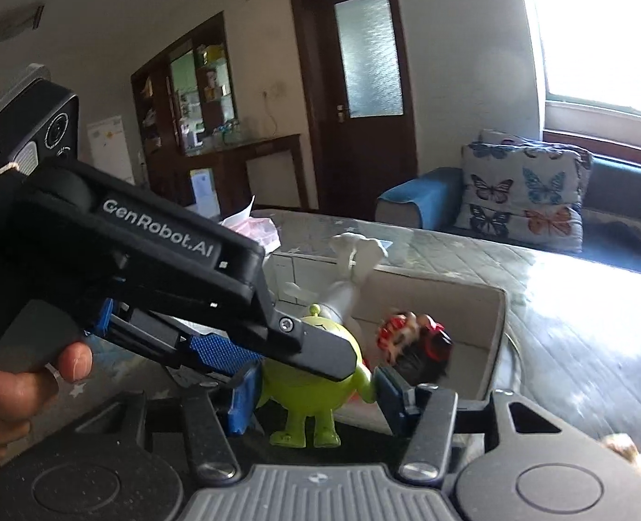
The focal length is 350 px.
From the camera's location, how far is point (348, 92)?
8.127ft

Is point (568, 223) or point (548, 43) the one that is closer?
point (568, 223)

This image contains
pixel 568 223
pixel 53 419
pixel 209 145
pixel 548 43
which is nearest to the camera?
pixel 53 419

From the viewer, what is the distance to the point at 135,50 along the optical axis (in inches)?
133.91

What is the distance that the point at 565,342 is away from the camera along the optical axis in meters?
0.293

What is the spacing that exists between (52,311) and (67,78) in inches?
189.17

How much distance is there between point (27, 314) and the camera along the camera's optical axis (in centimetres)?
9.4

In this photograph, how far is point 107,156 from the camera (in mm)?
3524

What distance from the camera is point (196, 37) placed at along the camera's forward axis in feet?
9.204

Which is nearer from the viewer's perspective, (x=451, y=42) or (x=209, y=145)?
(x=451, y=42)

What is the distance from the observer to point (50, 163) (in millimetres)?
73

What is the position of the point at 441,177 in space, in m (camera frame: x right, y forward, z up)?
(0.586, 1.579, 0.409)

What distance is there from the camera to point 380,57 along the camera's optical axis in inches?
87.95

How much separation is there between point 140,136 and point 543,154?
463.2cm

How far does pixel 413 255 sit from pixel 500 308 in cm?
27.7

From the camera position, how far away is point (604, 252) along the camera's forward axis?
1112mm

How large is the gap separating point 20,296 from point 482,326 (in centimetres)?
34.7

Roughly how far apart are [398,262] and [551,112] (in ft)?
7.211

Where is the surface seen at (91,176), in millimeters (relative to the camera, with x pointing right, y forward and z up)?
(-63, 78, 25)

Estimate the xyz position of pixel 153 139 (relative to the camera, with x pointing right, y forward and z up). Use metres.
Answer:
(-2.223, 4.073, 1.671)

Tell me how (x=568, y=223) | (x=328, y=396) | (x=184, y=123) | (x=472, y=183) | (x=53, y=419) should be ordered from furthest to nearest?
(x=184, y=123), (x=472, y=183), (x=568, y=223), (x=53, y=419), (x=328, y=396)

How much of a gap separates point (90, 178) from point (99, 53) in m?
5.004

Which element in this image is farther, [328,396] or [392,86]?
[392,86]
